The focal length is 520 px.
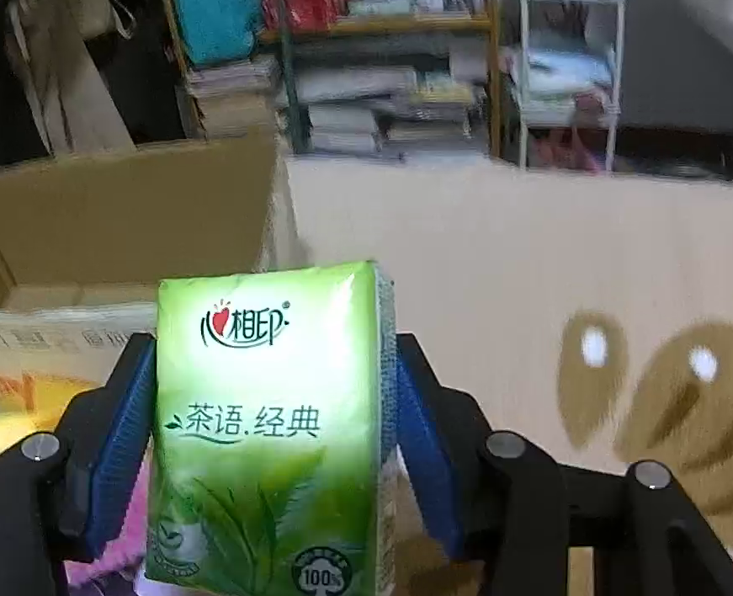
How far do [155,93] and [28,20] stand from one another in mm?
363

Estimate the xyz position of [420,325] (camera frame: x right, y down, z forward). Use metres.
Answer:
(0.034, 0.018, 0.331)

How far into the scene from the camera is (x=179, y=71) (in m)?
1.06

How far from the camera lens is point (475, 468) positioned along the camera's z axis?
79 mm

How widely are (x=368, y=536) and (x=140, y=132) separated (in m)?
1.21

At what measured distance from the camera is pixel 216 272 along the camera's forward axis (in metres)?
0.35

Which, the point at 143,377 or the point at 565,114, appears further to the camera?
the point at 565,114

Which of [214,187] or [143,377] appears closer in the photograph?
[143,377]

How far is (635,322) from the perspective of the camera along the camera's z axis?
0.31m

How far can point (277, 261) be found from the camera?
9.41 inches

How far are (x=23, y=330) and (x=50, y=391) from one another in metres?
0.05

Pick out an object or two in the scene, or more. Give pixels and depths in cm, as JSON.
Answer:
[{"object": "white cart", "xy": [569, 51], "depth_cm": 87.8}, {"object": "green tissue pack", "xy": [274, 438], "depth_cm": 9.4}, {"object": "box", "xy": [72, 259], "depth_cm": 33.9}]

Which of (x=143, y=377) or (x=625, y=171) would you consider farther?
(x=625, y=171)

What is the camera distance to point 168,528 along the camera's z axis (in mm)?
96

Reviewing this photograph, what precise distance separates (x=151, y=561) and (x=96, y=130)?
116.5cm

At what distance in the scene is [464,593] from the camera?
20.6cm

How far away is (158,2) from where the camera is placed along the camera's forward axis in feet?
3.34

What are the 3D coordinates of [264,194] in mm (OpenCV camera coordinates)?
(-62, -63, 311)
